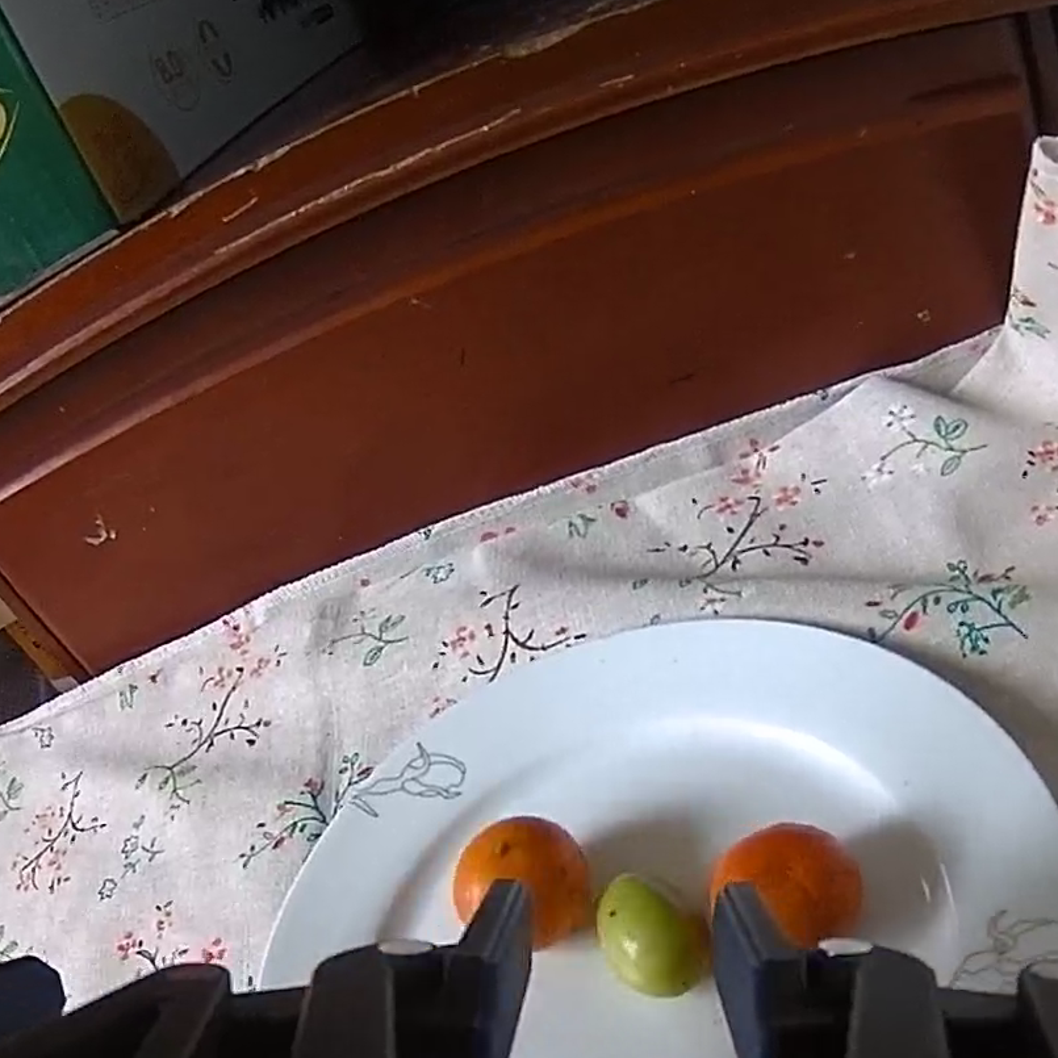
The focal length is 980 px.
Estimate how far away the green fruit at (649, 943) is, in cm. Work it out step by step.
Physical size ≈ 2.2 cm
Opposite edges: (627, 986), (674, 898)
Size in the image = √((674 − 627)² + (986 − 898)²) = 100 px
Distance = focal length × physical size ÷ size in the image = 980 × 2.2 ÷ 100 = 21.6 cm
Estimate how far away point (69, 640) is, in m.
0.380
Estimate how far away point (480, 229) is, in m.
0.279
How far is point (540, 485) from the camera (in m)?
0.355
